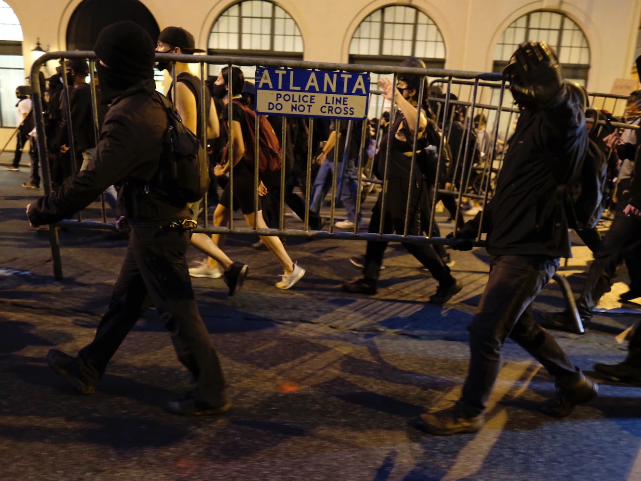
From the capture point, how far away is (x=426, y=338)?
448cm

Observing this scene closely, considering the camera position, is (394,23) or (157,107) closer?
(157,107)

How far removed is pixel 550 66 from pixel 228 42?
17.4 m

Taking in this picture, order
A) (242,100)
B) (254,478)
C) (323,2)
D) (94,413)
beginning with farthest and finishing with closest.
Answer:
(323,2) > (242,100) > (94,413) > (254,478)

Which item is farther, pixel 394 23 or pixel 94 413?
pixel 394 23

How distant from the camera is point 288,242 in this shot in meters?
7.52

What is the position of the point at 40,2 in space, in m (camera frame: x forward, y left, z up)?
(18.48, 8.77, 7.46)

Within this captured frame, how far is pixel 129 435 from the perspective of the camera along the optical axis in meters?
2.94

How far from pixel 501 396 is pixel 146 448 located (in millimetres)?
2064

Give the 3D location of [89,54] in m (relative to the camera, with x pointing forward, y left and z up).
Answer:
(4.35, 1.70, 1.37)

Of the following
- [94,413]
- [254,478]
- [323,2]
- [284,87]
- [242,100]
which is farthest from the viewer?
[323,2]

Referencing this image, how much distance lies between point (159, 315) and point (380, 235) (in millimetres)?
2321

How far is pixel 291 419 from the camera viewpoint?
3.19 metres

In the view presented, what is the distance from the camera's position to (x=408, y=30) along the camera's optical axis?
61.5 ft

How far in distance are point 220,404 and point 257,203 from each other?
206cm

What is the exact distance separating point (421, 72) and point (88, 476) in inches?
135

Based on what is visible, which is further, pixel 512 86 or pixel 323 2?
pixel 323 2

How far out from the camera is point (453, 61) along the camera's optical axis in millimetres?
18677

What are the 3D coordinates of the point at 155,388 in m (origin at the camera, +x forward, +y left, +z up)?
(3.44, 0.96, -0.86)

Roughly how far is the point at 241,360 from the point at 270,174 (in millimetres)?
2291

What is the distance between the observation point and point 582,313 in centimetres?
502

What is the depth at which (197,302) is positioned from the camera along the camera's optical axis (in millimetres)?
4923

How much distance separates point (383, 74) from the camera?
4338 mm
